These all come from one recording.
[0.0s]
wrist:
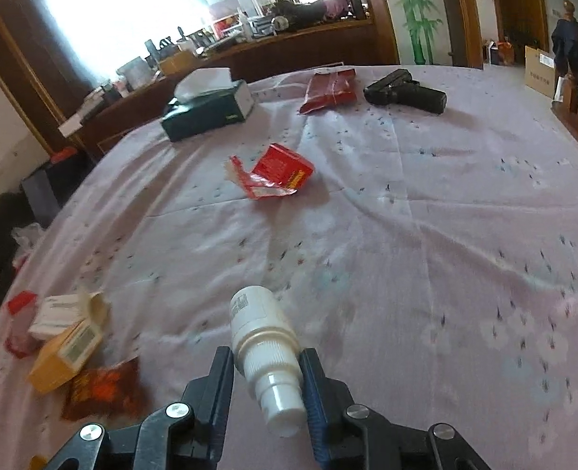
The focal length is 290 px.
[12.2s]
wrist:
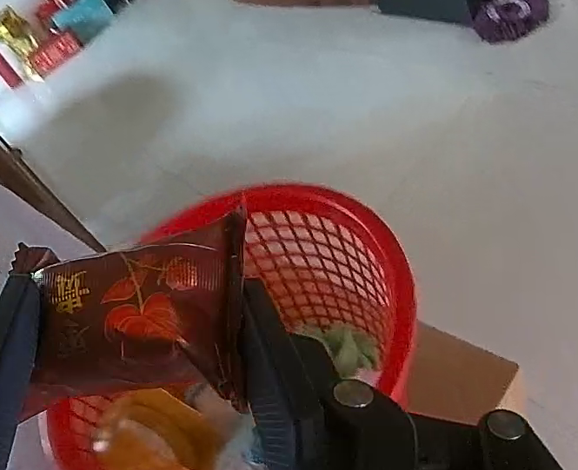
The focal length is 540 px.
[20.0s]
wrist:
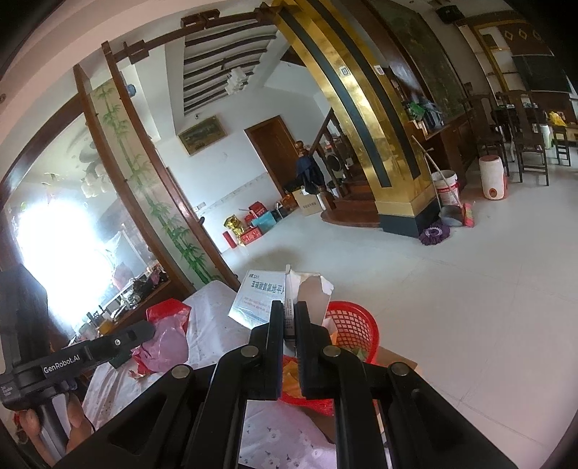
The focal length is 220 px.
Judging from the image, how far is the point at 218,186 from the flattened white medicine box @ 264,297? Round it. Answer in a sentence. The vector from the point at 218,186 to the flattened white medicine box @ 264,297 has a length of 473 centimeters.
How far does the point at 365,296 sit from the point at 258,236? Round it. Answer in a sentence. The actual distance between the point at 258,236 and the point at 365,296 is close to 307 centimeters.
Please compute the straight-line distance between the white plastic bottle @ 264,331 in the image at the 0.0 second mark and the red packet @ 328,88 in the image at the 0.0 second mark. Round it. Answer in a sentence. From the white plastic bottle @ 264,331 in the image at the 0.0 second mark to the red packet @ 328,88 in the image at the 0.0 second mark it is 41 centimeters.
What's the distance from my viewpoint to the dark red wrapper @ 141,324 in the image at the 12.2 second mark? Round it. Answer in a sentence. Seen from the camera, the dark red wrapper @ 141,324 in the image at the 12.2 second mark lies at a depth of 11 centimeters.
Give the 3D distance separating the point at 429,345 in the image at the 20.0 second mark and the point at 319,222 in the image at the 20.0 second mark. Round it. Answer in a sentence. Measured in 3D, the distance from the point at 429,345 in the image at the 20.0 second mark to the point at 319,222 in the image at the 20.0 second mark is 262 centimeters.
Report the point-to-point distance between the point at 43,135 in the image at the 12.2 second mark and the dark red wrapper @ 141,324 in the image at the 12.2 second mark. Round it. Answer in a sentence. The 3D distance between the point at 43,135 in the image at the 12.2 second mark and the dark red wrapper @ 141,324 in the image at the 12.2 second mark comes to 322 centimeters.
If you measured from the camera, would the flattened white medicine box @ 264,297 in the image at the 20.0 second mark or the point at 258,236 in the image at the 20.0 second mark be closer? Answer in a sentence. Between the point at 258,236 in the image at the 20.0 second mark and the flattened white medicine box @ 264,297 in the image at the 20.0 second mark, the nearer to the camera turns out to be the flattened white medicine box @ 264,297 in the image at the 20.0 second mark.
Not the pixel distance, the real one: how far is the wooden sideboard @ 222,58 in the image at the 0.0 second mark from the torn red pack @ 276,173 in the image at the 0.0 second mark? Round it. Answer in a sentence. The actual distance between the wooden sideboard @ 222,58 in the image at the 0.0 second mark and the torn red pack @ 276,173 in the image at the 0.0 second mark is close to 60 centimeters.
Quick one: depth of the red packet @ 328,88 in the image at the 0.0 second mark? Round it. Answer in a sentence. The distance from the camera to the red packet @ 328,88 in the image at the 0.0 second mark is 41 centimeters.
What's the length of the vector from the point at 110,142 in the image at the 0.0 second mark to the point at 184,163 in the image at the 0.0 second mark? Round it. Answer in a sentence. The distance separating the point at 110,142 in the image at the 0.0 second mark and the point at 184,163 in the image at the 0.0 second mark is roughly 84 centimeters.
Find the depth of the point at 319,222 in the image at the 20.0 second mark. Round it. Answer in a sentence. The camera is separated from the point at 319,222 in the image at the 20.0 second mark by 336 centimeters.
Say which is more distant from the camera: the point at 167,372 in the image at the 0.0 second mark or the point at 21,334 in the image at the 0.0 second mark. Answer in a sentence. Comparing how far the point at 167,372 in the image at the 0.0 second mark and the point at 21,334 in the image at the 0.0 second mark are from the camera, the farther is the point at 21,334 in the image at the 0.0 second mark.
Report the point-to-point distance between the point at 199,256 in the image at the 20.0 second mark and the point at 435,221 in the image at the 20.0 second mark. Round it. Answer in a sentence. distance from the point at 199,256 in the image at the 20.0 second mark to the point at 435,221 in the image at the 20.0 second mark is roughly 200 centimeters
